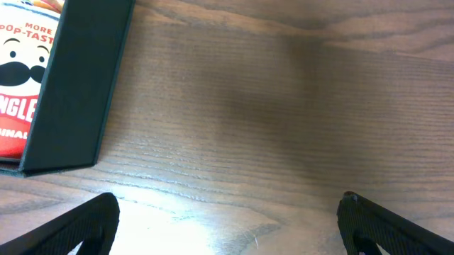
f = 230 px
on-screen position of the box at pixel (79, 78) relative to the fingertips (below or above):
above
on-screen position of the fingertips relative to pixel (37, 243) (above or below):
above
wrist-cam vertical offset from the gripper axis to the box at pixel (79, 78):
1.3 inches up
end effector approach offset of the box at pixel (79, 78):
3.8 inches
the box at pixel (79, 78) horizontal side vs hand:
left
